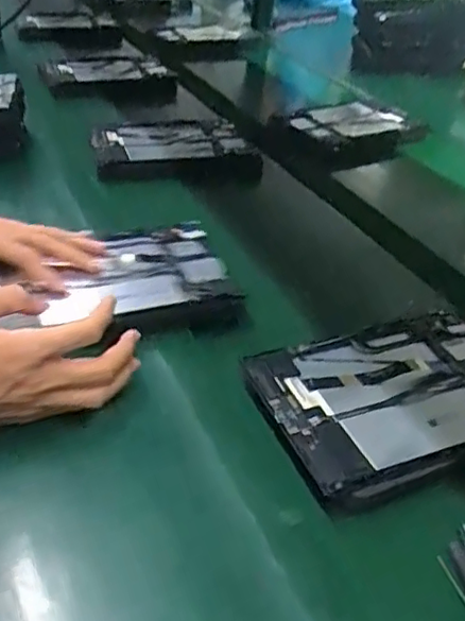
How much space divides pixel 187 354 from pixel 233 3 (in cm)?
192.5

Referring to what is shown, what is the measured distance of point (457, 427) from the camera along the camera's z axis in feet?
1.685

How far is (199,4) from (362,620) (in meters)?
2.001

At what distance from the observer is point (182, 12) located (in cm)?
195.2

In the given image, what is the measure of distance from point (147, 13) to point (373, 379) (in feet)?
5.699

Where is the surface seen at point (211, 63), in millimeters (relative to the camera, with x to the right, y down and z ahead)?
(-53, -636, 1566)

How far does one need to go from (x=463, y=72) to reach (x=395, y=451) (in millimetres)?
1116

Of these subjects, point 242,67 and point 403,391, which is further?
point 242,67

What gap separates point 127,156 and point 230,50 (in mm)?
741

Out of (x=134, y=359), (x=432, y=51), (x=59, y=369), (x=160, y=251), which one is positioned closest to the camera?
(x=59, y=369)

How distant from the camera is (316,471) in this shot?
0.469 metres

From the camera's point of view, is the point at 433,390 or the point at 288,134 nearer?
the point at 433,390

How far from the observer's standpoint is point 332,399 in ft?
1.748

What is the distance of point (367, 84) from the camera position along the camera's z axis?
1377 millimetres

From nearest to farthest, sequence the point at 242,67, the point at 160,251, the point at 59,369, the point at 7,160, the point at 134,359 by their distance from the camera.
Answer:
the point at 59,369 → the point at 134,359 → the point at 160,251 → the point at 7,160 → the point at 242,67

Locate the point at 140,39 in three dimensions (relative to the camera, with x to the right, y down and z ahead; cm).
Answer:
(-23.0, -67.9, 151.6)

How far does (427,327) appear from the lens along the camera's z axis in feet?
2.024

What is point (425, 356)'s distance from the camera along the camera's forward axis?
584mm

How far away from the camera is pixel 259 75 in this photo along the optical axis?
5.449 feet

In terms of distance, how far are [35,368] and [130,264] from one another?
0.208 metres

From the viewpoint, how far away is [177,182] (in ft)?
3.131

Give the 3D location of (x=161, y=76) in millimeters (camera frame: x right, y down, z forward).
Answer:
(-142, -471, 1227)

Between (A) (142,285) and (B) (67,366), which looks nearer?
(B) (67,366)
